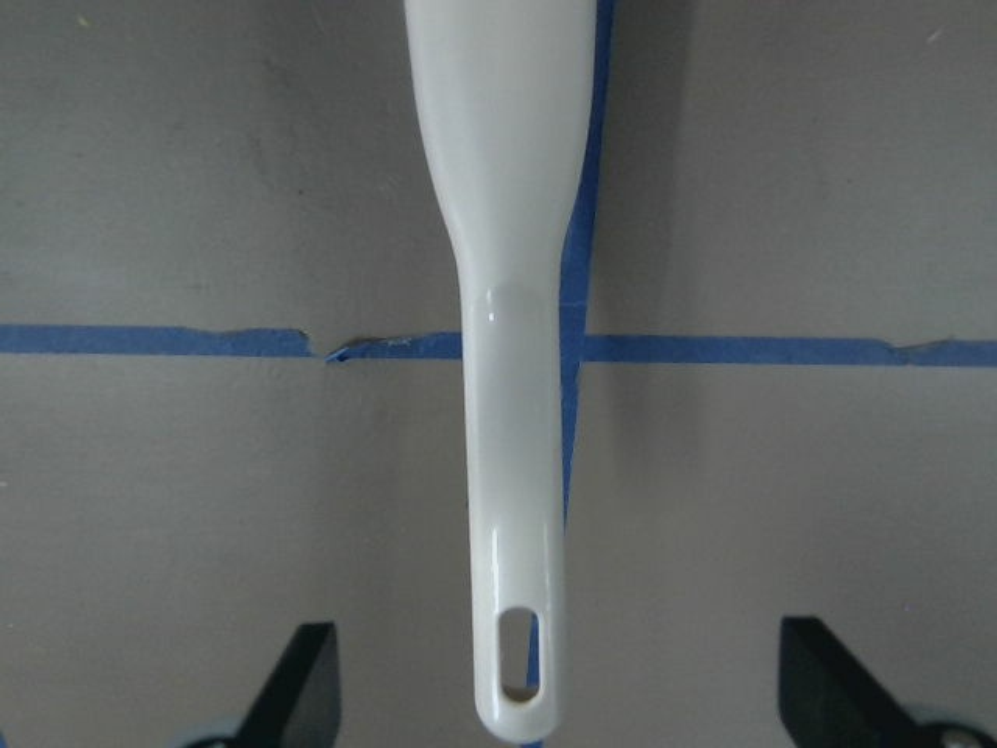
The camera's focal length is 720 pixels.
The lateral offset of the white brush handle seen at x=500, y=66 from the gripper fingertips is 1.2 cm left.
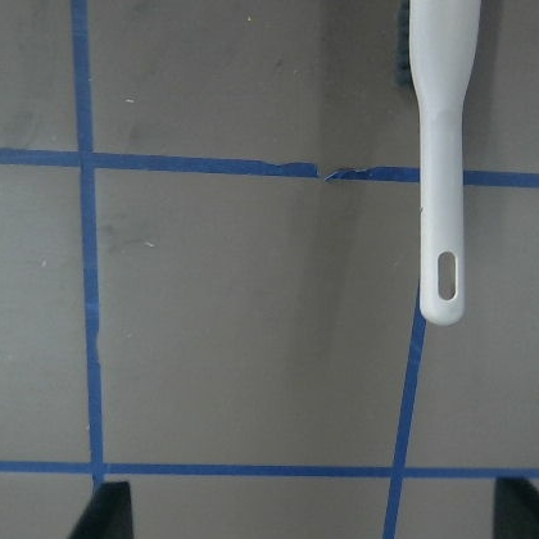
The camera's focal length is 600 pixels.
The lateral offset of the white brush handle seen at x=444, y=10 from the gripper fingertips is 8.3 cm right.
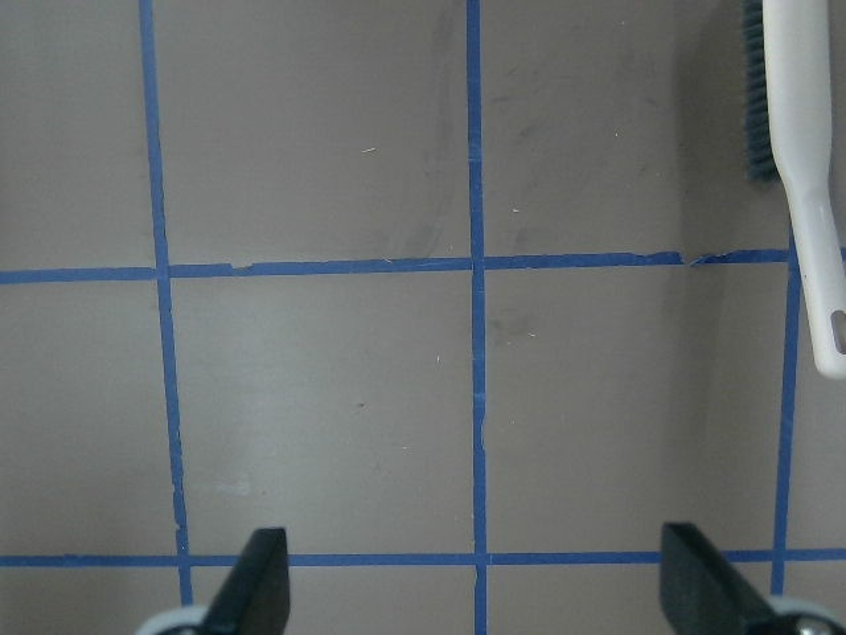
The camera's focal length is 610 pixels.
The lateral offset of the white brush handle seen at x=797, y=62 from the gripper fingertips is 22.2 cm right.
